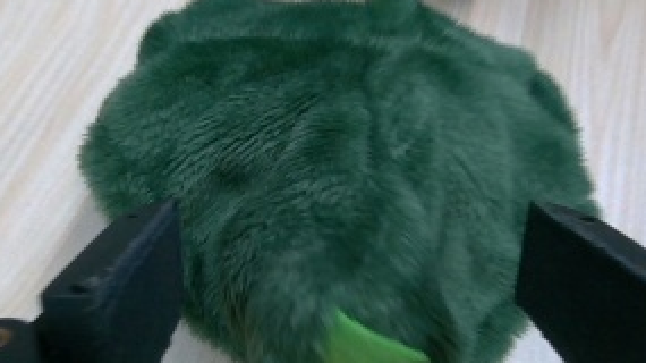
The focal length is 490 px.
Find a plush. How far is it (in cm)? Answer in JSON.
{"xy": [352, 137], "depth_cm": 12.6}
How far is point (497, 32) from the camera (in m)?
0.230
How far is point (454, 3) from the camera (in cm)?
23.7
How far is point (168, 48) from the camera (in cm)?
15.6
